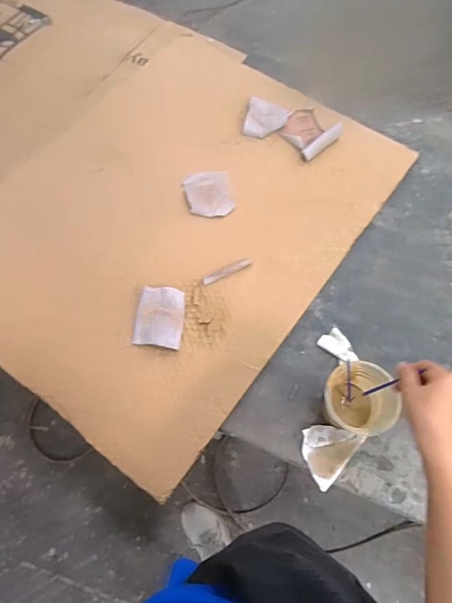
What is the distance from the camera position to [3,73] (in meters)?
1.079

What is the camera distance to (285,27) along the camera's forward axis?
6.669 feet

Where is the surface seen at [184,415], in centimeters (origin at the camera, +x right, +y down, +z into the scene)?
(-7.4, 20.6, 72.9)

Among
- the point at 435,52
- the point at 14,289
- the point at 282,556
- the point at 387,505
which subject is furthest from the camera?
the point at 435,52

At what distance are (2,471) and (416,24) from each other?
2.501m

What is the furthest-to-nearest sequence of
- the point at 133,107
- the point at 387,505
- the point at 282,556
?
1. the point at 133,107
2. the point at 387,505
3. the point at 282,556

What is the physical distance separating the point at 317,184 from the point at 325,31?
1.552 metres

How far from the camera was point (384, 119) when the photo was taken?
1.028 m

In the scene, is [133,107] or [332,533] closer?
[133,107]

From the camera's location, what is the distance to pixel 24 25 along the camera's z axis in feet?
3.727

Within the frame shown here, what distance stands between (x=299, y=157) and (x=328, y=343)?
454 mm

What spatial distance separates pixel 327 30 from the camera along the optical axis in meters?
2.005

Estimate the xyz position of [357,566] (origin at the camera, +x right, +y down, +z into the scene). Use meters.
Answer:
(0.384, 0.775, 1.178)

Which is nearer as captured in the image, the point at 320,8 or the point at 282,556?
the point at 282,556

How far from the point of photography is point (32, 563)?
3.881 feet

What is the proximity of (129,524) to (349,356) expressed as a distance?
0.900 m

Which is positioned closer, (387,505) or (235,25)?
(387,505)

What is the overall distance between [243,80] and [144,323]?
67.9cm

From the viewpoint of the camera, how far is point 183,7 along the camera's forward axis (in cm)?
200.6

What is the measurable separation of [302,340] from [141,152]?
590 millimetres

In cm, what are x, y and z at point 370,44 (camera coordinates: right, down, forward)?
(71.3, -126.0, 197.7)

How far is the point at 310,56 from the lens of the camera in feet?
6.779

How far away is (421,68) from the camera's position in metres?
1.898
